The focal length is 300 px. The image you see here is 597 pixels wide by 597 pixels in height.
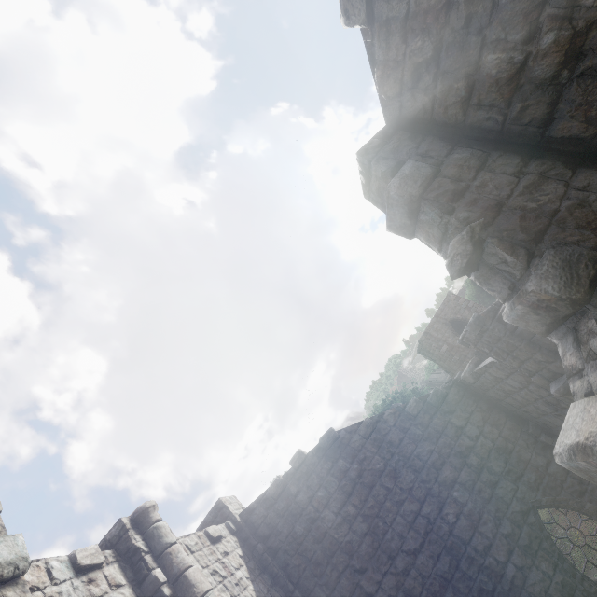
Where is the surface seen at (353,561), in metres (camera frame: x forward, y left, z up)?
(9.20, -1.68, -8.10)

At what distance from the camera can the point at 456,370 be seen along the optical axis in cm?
2981

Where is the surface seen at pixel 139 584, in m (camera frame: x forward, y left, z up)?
(5.85, 3.12, -5.60)

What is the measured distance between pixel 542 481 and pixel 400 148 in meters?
10.9

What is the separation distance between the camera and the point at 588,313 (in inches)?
108

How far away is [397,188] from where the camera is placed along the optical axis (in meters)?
4.02

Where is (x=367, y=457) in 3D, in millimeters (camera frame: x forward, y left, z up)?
(10531, -2419, -5611)

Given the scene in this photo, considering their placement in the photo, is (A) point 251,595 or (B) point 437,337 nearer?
(A) point 251,595

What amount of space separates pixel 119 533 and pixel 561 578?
1130cm

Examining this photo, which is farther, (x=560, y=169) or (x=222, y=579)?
(x=222, y=579)

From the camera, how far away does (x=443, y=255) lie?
4.14 m

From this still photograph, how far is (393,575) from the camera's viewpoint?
882 cm

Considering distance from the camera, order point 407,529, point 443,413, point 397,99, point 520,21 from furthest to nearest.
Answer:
1. point 443,413
2. point 407,529
3. point 397,99
4. point 520,21

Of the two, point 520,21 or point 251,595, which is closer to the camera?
point 520,21

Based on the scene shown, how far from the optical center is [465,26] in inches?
133

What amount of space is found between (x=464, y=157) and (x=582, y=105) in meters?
1.19

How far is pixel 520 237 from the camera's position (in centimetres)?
326

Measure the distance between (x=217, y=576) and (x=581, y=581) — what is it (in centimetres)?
959

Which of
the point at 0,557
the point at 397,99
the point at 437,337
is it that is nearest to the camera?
the point at 0,557

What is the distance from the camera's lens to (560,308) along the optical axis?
290cm

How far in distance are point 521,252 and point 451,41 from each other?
2.65 meters

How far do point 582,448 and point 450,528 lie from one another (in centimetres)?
905

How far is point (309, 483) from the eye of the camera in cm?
1056
